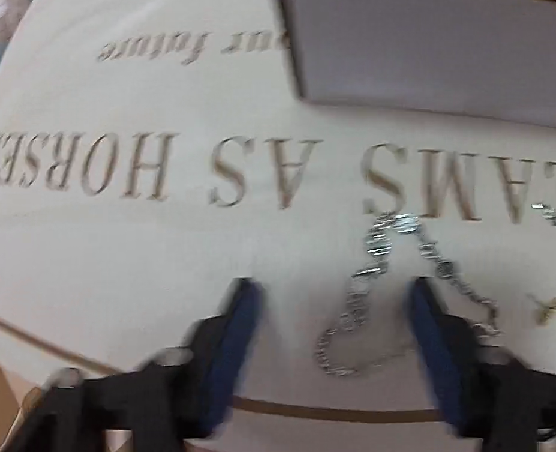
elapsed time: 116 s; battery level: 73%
Work out how far the point at (545,310) is from the camera's viewpoint. (Unit: cm) Number only. -> 11.3
Say how far the point at (479,70) is from point (550,247). (Unit: cm) Number only. -> 7.6
Is point (519,70) farther from the camera than point (410,137)? (Y/N) -> N
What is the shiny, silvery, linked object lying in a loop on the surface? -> It looks like a chain bracelet.
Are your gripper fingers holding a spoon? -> No, they aren't.
distance camera the point at (479,70)
(Unit: cm) Number only. -> 9.9
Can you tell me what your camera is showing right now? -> A silvery chain bracelet lies on a pale surface printed with brown lettering, with a whitish-grey box-like object at the top and two dark gripper fingers at the bottom.
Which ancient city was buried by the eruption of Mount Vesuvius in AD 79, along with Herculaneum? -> Pompeii
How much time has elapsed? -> 116 seconds
